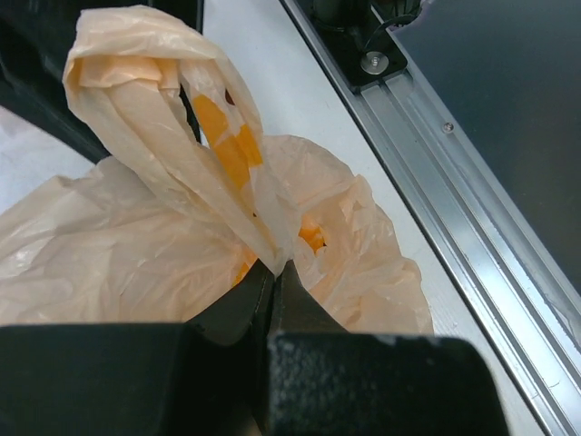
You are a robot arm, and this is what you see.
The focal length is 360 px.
**Question:** I need the depth offset of the spot at pixel [24, 146] relative to the spot at pixel [307, 314], please. Report lengths in m. Leave out the unit.
**Answer:** 0.308

**Question:** I'm wondering how far the spot at pixel [24, 146] is from the spot at pixel [408, 196]. Report lengths in m. Leave out the unit.
**Answer:** 0.418

**Question:** Find the distance between the spot at pixel [226, 126] and the camera. Report lengths in m. Leave out the unit.
**Answer:** 0.105

